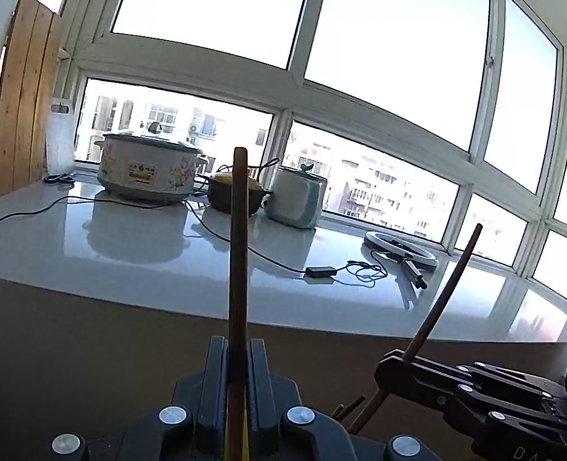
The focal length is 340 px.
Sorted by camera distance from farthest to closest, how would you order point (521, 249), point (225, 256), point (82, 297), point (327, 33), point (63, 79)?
point (521, 249) > point (327, 33) > point (63, 79) > point (225, 256) > point (82, 297)

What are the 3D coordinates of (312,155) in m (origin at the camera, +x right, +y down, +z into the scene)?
(0.102, -0.254, 1.148)

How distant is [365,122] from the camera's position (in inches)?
44.62

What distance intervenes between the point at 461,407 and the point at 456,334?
0.446 metres

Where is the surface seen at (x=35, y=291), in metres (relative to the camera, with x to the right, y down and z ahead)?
(-0.254, 0.058, 0.281)

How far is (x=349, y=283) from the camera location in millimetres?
621

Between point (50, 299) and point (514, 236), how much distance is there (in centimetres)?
197.4

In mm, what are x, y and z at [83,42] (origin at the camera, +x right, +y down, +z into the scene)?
(-544, -565, 758)

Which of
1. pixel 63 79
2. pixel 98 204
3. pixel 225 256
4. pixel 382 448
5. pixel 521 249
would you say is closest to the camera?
pixel 382 448

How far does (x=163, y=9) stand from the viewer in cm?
83.6

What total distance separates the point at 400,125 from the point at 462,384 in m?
1.173

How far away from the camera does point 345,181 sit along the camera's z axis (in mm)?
1212

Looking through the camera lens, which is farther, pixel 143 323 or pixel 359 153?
pixel 359 153

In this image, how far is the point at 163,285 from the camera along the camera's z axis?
1.352 ft

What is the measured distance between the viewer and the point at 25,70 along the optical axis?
495 mm

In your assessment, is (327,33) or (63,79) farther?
(327,33)

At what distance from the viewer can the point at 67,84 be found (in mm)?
785

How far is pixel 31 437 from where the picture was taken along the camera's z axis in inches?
12.51

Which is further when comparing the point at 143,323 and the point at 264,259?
the point at 264,259

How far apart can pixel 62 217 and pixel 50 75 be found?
15.96 inches

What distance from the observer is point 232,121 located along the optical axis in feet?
3.405

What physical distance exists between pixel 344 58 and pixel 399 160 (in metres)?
0.434

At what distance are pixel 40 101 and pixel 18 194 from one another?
23.0 cm
